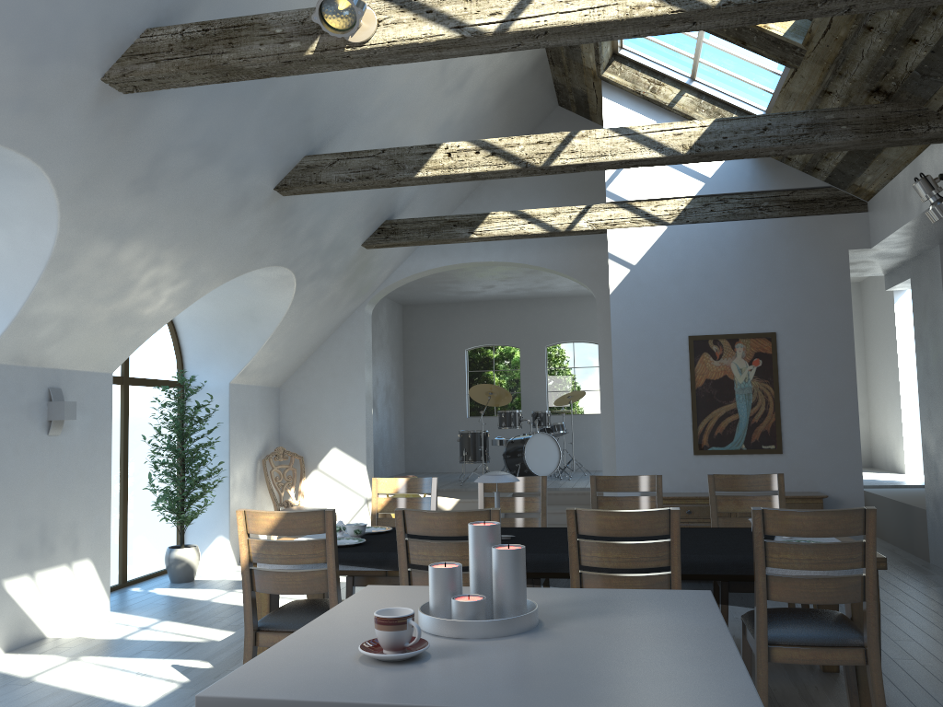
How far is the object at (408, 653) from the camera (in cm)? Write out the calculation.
Edge pixels: (359, 646), (428, 646)
Real size ≈ 14.9 cm
Apparent size = 428 - 359 = 69 px
Focal length ≈ 820 px
Depth = focal length × real size / apparent size = 820 × 14.9 / 69 = 177.1 cm
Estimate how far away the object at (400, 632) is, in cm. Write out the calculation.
Edge pixels: (375, 630), (420, 630)
Real size ≈ 9.6 cm
Apparent size = 420 - 375 = 45 px
Depth = focal length × real size / apparent size = 820 × 9.6 / 45 = 174.9 cm
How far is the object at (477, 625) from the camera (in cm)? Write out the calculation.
Edge pixels: (417, 621), (538, 618)
Real size ≈ 30.0 cm
Apparent size = √((538 - 417)² + (621 - 618)²) = 121 px
Depth = focal length × real size / apparent size = 820 × 30.0 / 121 = 203.3 cm
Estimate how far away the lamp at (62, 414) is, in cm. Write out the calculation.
Edge pixels: (57, 387), (57, 435)
Real size ≈ 33.2 cm
Apparent size = 435 - 387 = 48 px
Depth = focal length × real size / apparent size = 820 × 33.2 / 48 = 567.2 cm
